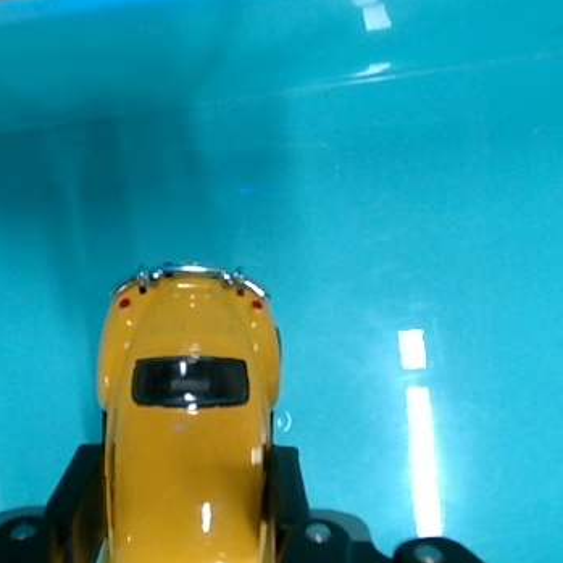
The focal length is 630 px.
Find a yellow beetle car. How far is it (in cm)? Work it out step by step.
Pixel: (189, 357)
Edge pixels: (105, 452), (268, 452)
Size in pixels = 268 - 105 = 163 px
Actual size: about 3.8 cm
Distance from the camera = focal length * actual size / size in pixels = 630 * 3.8 / 163 = 14.7 cm
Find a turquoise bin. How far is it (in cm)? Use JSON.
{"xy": [462, 136], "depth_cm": 19.9}
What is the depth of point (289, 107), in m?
0.200
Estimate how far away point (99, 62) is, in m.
0.155
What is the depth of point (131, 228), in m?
0.209
